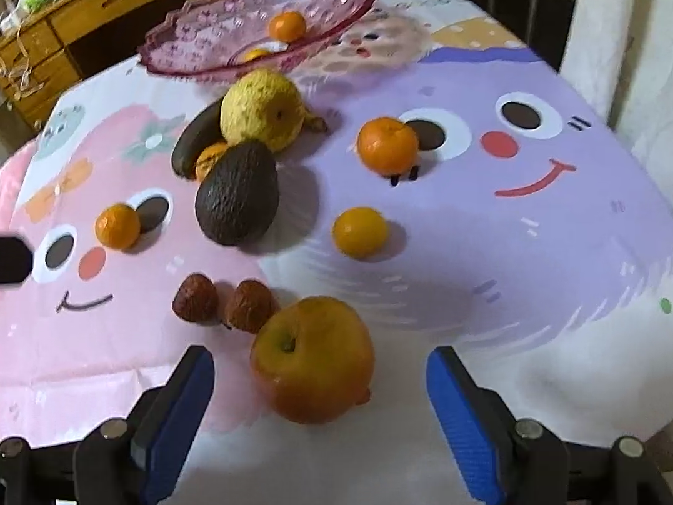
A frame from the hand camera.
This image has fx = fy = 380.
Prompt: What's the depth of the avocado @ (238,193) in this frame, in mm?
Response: About 239 mm.

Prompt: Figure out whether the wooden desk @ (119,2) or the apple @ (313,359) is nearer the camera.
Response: The apple.

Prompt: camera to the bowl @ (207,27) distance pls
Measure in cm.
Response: About 42.6 cm.

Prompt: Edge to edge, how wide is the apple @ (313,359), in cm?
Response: About 5.9 cm.

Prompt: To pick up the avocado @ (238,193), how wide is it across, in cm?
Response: About 5.8 cm.

